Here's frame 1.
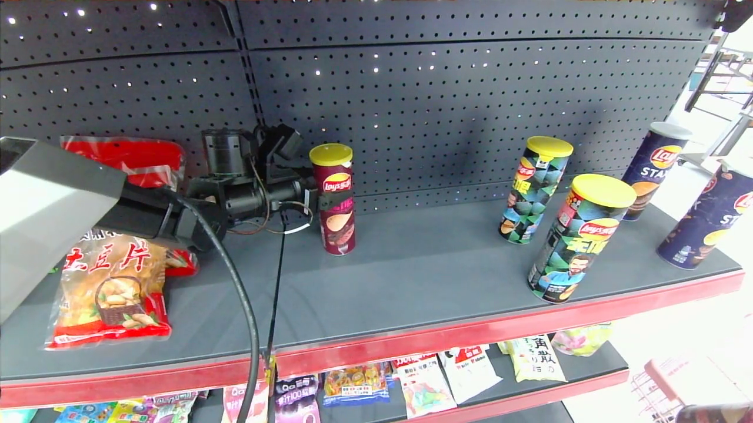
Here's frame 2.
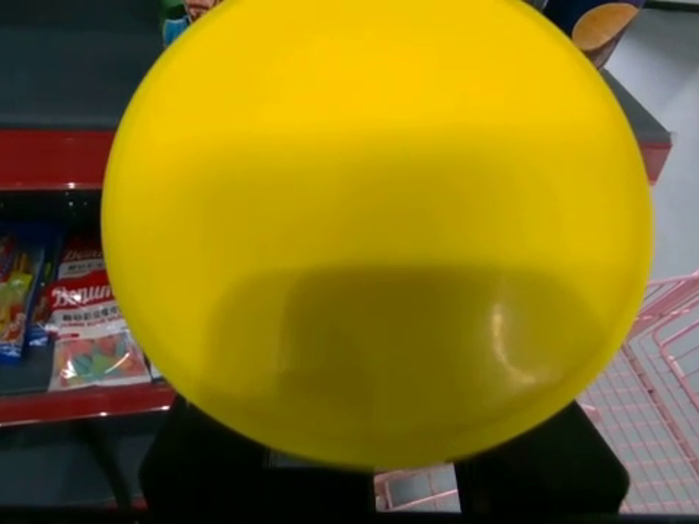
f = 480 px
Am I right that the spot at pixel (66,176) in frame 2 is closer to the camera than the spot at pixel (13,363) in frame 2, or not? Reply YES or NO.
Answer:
YES.
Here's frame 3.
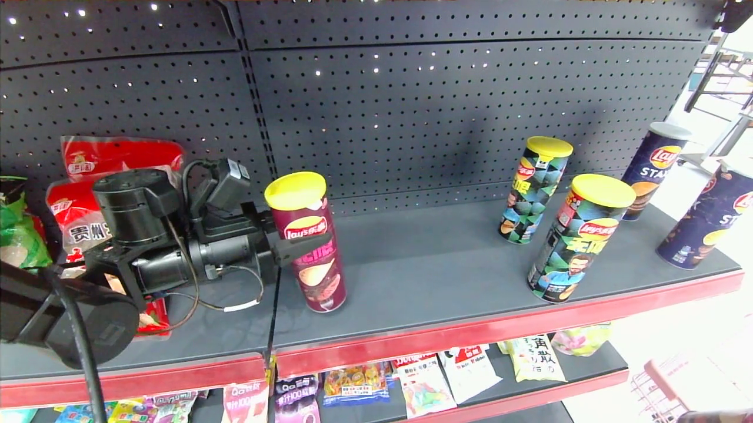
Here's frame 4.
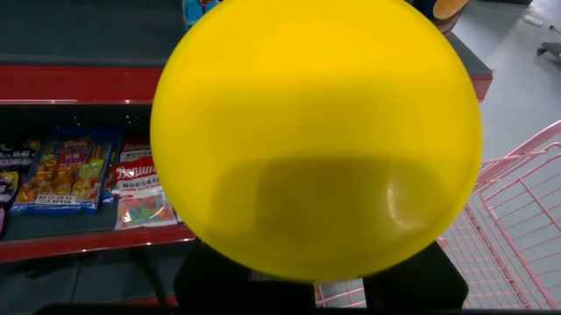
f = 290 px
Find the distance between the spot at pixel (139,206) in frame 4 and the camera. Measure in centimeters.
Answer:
It's about 65.1 cm away.
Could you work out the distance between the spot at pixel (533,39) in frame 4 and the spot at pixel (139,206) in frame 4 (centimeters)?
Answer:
Estimated: 318.6 cm.
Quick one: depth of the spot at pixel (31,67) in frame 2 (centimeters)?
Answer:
Its depth is about 35.3 cm.
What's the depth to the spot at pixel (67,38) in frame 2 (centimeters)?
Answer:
The camera is 39.2 cm from the spot at pixel (67,38) in frame 2.
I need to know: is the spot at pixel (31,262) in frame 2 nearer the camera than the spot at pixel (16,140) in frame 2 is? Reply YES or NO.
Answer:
NO.
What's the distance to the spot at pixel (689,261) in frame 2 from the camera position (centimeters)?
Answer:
About 174.4 cm from the camera.
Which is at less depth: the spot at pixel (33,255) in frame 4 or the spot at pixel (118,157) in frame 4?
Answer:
The spot at pixel (33,255) in frame 4 is the nearer one.
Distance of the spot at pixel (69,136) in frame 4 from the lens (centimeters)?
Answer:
70.9 cm or so.
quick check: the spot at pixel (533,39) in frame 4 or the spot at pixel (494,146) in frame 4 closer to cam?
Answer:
The spot at pixel (494,146) in frame 4, it seems.
